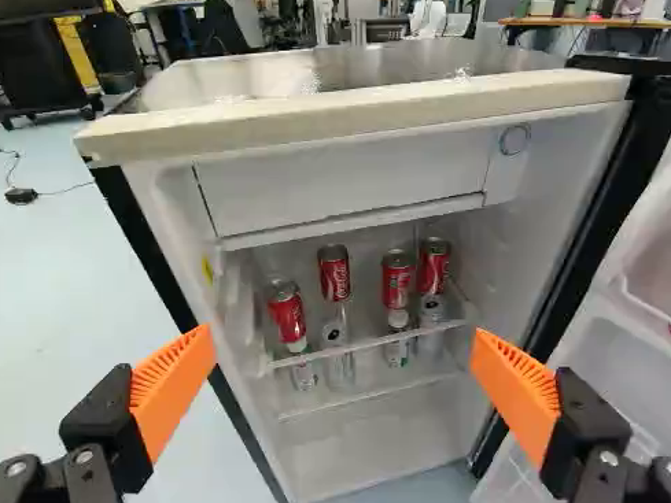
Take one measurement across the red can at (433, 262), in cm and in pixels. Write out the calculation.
Real size ≈ 10.7 cm
Endpoints: (431, 293), (436, 237)
Size in the image = √((436 - 431)² + (293 - 237)²) = 56 px
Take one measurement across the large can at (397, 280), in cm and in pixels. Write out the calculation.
Real size ≈ 11.0 cm
Endpoints: (397, 250), (397, 309)
Size in the image = 309 - 250 = 59 px
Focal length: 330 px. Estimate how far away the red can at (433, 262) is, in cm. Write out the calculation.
Distance = focal length · real size / size in the image = 330 · 10.7 / 56 = 63.1 cm
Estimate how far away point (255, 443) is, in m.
0.51
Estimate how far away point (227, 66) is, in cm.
42.1
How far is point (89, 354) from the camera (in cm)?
104.6
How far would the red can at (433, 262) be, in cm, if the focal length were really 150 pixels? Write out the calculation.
Distance = focal length · real size / size in the image = 150 · 10.7 / 56 = 28.7 cm
